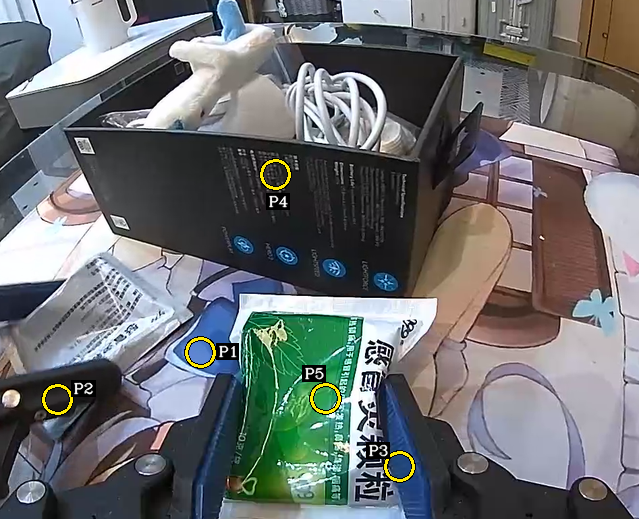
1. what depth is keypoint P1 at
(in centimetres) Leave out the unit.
16.4
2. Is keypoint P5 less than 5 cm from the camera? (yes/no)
No.
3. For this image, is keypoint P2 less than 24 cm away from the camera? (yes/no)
Yes.
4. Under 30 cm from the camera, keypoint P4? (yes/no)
Yes.
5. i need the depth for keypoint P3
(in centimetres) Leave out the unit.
8.8
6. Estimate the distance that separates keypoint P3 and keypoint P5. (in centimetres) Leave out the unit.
3.2
